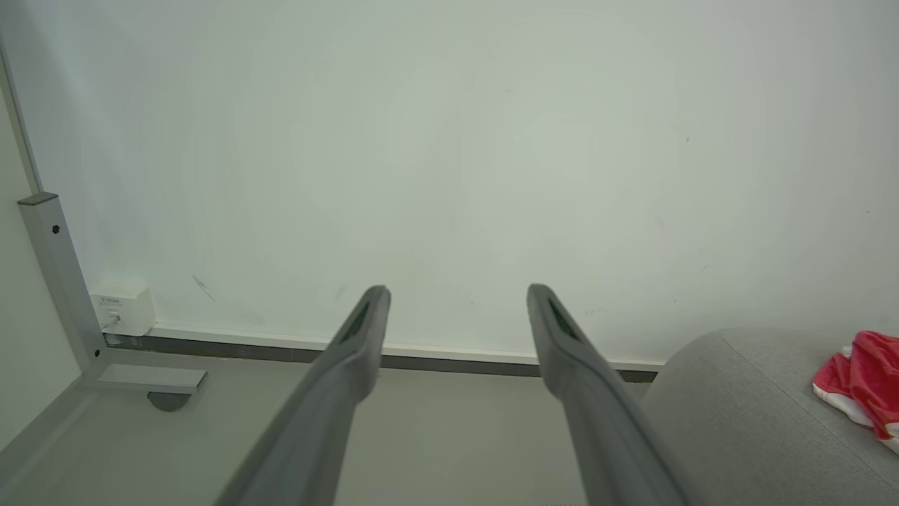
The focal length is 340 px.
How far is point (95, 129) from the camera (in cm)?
52.2
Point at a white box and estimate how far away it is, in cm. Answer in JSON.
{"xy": [123, 309], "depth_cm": 61.8}
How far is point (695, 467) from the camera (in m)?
0.498
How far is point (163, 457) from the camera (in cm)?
53.4
